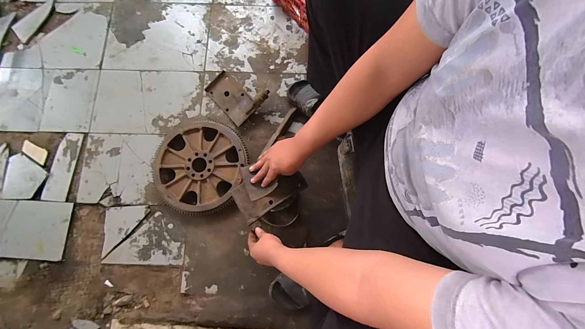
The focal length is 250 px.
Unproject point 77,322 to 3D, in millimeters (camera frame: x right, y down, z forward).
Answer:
(-638, 467, 740)

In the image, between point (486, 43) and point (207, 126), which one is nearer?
point (486, 43)

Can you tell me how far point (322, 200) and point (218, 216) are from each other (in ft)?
1.15

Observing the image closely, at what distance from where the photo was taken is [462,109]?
10.77 inches

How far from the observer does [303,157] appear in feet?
1.91

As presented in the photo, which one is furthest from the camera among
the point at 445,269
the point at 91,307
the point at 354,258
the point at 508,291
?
the point at 91,307

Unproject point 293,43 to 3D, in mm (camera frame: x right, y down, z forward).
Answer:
(4, -452, 936)

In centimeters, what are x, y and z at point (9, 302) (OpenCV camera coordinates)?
(-84.3, 41.0, 74.5)

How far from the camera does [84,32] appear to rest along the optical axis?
2.992 ft

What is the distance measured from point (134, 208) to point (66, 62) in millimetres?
592

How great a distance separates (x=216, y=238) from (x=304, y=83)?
1.955 feet

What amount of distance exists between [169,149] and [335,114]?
0.60 meters

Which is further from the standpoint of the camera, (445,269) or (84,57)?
(84,57)

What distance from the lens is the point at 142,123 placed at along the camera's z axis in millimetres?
876

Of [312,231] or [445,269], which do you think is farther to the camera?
[312,231]

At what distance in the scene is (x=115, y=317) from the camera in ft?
2.47

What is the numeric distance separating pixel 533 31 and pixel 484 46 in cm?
4.3

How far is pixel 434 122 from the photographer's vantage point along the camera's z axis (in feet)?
1.09

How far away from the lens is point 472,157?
260 mm

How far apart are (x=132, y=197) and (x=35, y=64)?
607 millimetres

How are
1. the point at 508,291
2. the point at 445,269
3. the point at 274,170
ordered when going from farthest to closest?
the point at 274,170, the point at 445,269, the point at 508,291

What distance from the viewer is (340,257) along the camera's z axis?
0.40 meters

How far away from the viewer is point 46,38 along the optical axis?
0.91 m
